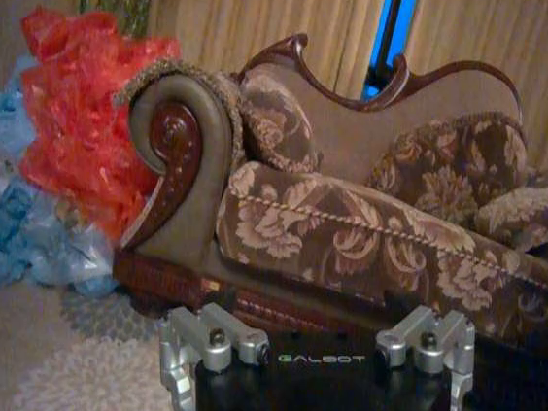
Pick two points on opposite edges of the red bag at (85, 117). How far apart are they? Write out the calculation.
True size ≈ 66.0 cm
Edge pixels: (70, 198), (105, 13)
Size in the image = √((105 - 70)² + (198 - 13)²) = 188 px
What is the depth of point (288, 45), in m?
1.769
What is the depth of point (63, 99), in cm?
114.3
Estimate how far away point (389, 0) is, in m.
2.447
